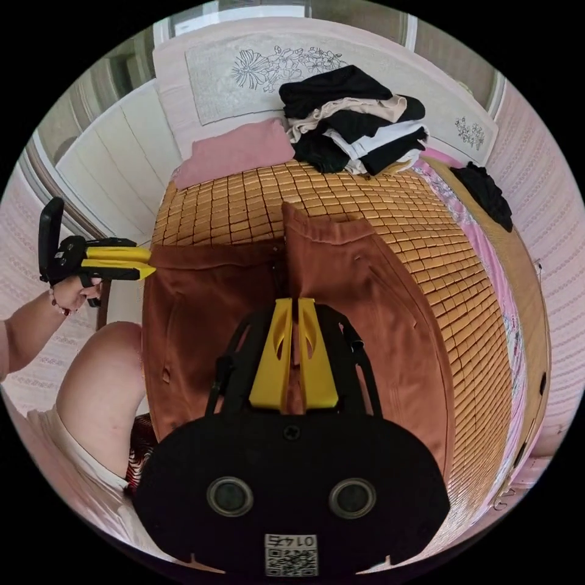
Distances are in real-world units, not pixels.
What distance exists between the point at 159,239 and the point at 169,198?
16.8 centimetres

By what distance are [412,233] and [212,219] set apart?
471 mm

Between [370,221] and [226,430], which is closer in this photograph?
[226,430]

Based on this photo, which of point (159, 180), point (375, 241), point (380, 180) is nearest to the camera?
point (375, 241)

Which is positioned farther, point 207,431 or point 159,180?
point 159,180

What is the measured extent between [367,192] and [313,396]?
48.6cm

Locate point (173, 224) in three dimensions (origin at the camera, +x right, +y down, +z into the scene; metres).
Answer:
(-0.292, -0.182, 0.334)

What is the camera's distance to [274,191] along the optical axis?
1.192 feet

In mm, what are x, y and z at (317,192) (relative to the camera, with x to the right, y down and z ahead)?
(56, -259, 366)

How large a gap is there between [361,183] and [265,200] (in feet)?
0.886

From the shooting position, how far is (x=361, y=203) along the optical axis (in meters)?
0.361

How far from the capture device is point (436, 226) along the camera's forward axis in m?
0.359

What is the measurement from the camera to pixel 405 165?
43.5 cm

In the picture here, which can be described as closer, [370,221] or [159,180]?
[370,221]

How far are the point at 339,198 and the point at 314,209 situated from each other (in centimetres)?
8.1

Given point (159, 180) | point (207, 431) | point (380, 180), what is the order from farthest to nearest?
1. point (159, 180)
2. point (380, 180)
3. point (207, 431)

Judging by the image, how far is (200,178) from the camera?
37.2cm

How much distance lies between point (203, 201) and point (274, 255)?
263 millimetres

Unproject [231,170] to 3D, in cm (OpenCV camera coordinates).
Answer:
(-17.2, -35.6, 37.7)

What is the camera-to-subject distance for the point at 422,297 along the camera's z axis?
0.269 meters

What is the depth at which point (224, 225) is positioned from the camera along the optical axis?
1.074ft

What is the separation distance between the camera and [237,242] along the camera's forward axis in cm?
31.2

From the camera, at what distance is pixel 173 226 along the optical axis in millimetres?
331
